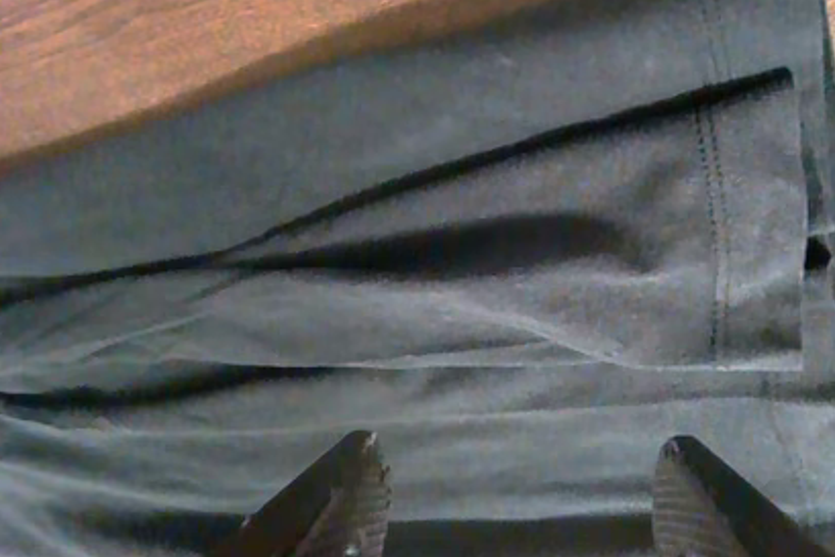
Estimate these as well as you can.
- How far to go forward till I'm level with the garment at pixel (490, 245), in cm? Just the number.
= 11.7
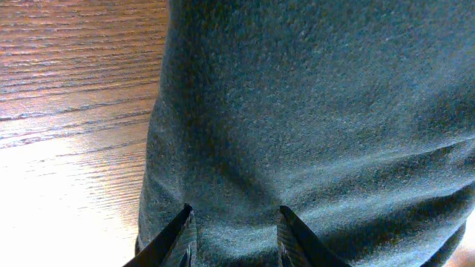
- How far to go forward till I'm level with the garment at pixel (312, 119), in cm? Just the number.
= 3.0
